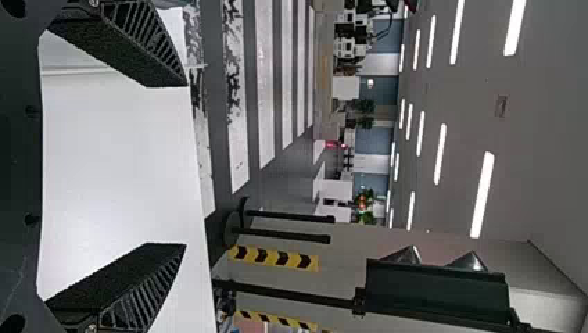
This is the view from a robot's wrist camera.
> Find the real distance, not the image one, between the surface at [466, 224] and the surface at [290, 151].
Somewhere around 2.85 meters.
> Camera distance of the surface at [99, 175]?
The depth is 0.41 meters.
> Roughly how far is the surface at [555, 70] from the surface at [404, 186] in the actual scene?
About 7.93 meters, straight-line.
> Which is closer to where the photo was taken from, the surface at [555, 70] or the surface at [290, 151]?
The surface at [555, 70] is closest.
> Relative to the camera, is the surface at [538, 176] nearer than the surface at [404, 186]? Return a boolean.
True
